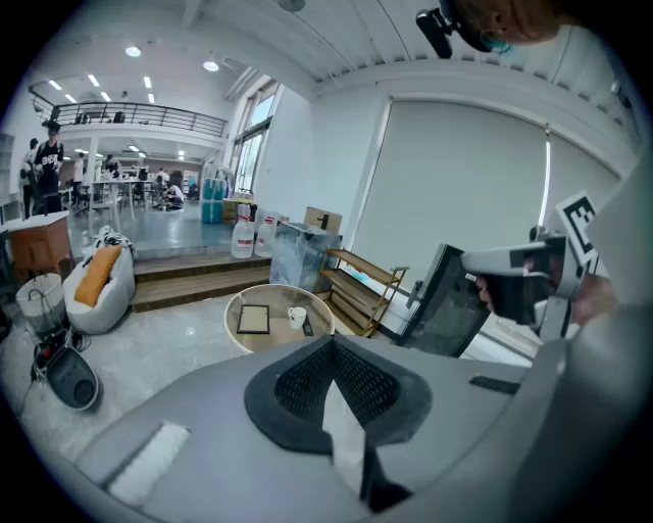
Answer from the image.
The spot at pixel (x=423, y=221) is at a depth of 1.33 meters.
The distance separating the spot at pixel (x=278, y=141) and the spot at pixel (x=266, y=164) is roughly 0.49 meters.
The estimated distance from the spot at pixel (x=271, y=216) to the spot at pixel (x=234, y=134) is 4.98 meters.
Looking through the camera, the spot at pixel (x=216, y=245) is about 1.79 meters away.
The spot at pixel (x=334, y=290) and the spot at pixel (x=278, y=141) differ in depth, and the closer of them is the spot at pixel (x=334, y=290).
